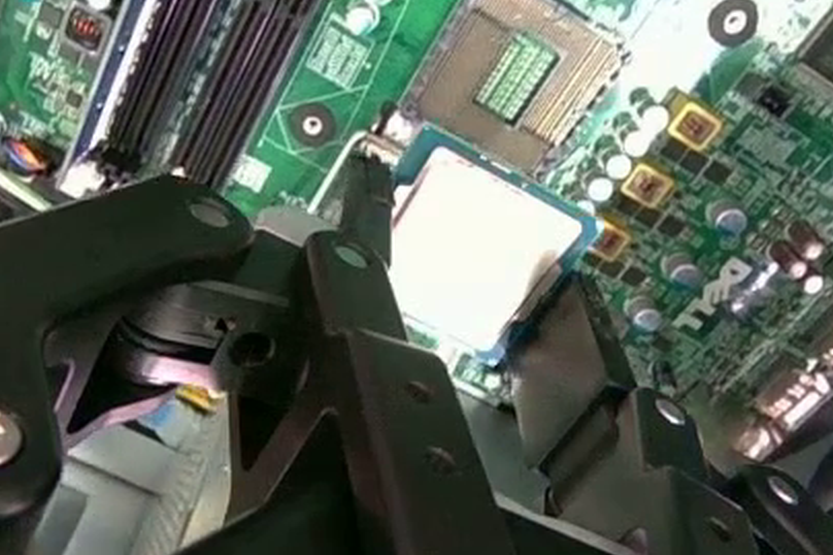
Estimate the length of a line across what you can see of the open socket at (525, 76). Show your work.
Physical size ≈ 4.0 cm
Edge pixels: (446, 30), (585, 112)
Size in pixels = √((585 - 446)² + (112 - 30)²) = 161 px
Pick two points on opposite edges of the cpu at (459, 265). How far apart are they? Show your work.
Physical size ≈ 3.5 cm
Edge pixels: (421, 331), (513, 172)
Size in pixels = √((513 - 421)² + (331 - 172)²) = 184 px
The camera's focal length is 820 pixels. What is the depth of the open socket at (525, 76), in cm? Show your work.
Distance from the camera = focal length · physical size / size in pixels = 820 · 4.0 / 161 = 20.4 cm
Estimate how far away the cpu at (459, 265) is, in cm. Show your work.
Distance from the camera = focal length · physical size / size in pixels = 820 · 3.5 / 184 = 15.6 cm
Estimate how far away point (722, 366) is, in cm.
24.7
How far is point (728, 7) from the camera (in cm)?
19.2
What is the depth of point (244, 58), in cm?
19.9
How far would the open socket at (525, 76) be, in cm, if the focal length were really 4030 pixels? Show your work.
Distance from the camera = focal length · physical size / size in pixels = 4030 · 4.0 / 161 = 100.1 cm
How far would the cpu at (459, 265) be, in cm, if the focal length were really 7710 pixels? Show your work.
Distance from the camera = focal length · physical size / size in pixels = 7710 · 3.5 / 184 = 146.7 cm
